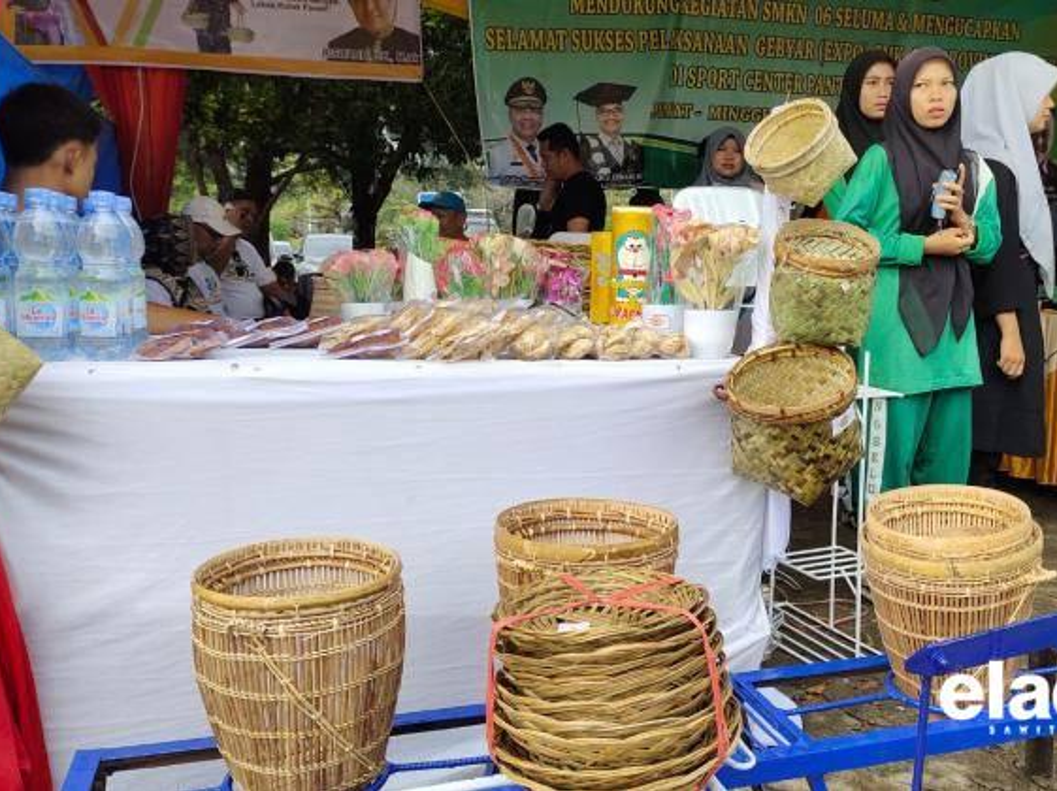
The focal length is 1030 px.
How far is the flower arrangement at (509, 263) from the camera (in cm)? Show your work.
Edge pixels: (478, 264), (548, 264)
Actual size ≈ 17.6 cm
Apparent size = 548 − 478 = 70 px
Depth = focal length × actual size ÷ apparent size = 1030 × 17.6 ÷ 70 = 259.0 cm
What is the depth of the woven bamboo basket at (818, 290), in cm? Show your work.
Edge pixels: (823, 219), (823, 345)
Actual size ≈ 28.1 cm
Apparent size = 345 − 219 = 126 px
Depth = focal length × actual size ÷ apparent size = 1030 × 28.1 ÷ 126 = 229.7 cm
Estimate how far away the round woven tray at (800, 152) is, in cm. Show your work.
Edge pixels: (764, 187), (837, 118)
Actual size ≈ 23.6 cm
Apparent size = √((837 − 764)² + (187 − 118)²) = 100 px
Depth = focal length × actual size ÷ apparent size = 1030 × 23.6 ÷ 100 = 243.1 cm
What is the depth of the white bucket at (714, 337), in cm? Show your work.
Edge pixels: (683, 333), (736, 333)
Actual size ≈ 13.0 cm
Apparent size = 736 − 683 = 53 px
Depth = focal length × actual size ÷ apparent size = 1030 × 13.0 ÷ 53 = 252.6 cm
